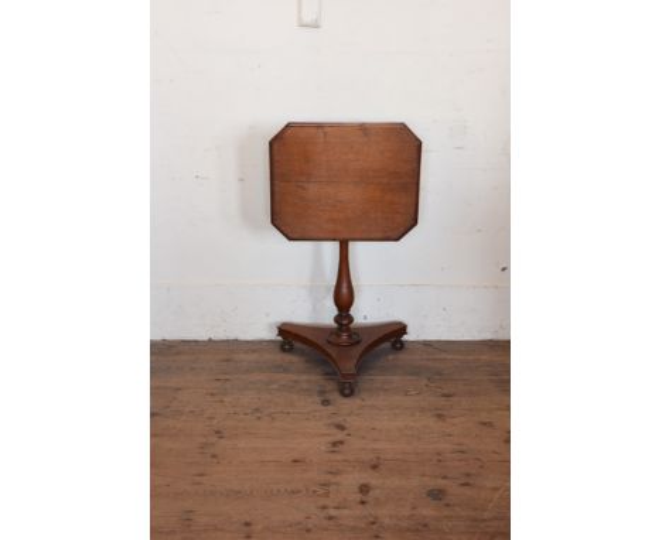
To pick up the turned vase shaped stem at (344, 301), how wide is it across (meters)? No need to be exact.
0.06 m.

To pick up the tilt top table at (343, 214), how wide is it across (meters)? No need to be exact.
0.48 m.

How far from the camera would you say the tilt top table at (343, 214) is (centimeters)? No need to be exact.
337 cm.

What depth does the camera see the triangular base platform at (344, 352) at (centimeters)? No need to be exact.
344 cm.

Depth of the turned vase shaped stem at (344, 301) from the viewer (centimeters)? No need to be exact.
352 cm.

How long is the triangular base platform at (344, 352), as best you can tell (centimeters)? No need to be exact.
43 cm.

